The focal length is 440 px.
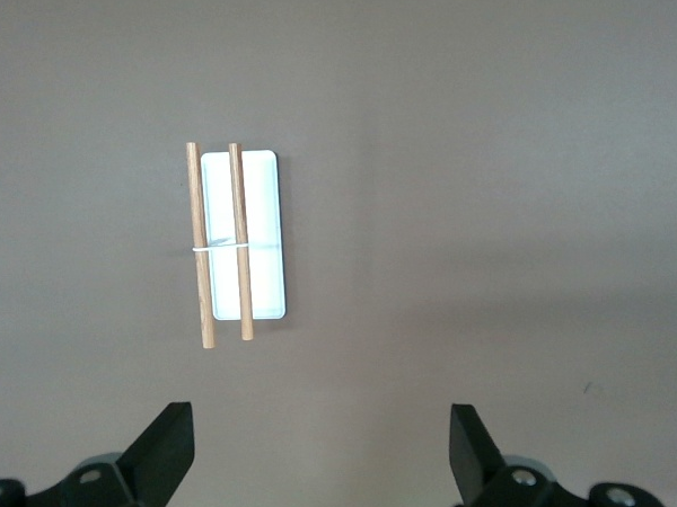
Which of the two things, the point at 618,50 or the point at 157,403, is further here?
the point at 157,403

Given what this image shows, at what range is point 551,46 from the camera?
0.59m

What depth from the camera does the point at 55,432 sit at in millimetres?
686

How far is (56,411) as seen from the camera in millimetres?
682

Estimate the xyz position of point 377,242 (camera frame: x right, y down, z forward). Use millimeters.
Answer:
(56, -15, 629)

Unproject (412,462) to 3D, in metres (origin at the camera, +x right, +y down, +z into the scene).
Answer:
(0.114, 0.323, 0.660)

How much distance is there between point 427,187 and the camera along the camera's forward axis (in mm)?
617

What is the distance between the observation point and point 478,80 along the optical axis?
599 mm

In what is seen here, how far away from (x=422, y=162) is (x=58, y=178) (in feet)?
1.73

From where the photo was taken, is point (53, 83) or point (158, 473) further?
point (53, 83)

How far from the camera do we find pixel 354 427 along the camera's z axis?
25.96 inches

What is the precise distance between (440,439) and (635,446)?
0.29 m

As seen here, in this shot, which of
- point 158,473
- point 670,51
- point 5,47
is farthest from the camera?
point 5,47

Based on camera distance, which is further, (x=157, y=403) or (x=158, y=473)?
(x=157, y=403)

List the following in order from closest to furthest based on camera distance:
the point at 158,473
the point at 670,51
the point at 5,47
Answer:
the point at 158,473, the point at 670,51, the point at 5,47

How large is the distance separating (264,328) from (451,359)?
0.925 ft

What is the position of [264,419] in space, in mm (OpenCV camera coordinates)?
(-113, 256, 666)

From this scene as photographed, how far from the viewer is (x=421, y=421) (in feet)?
2.14

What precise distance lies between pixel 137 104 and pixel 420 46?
0.40 meters

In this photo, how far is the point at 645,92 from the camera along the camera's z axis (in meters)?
0.59

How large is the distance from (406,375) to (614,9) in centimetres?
57.9

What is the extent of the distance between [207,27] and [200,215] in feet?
0.94

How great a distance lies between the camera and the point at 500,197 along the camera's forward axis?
24.14 inches
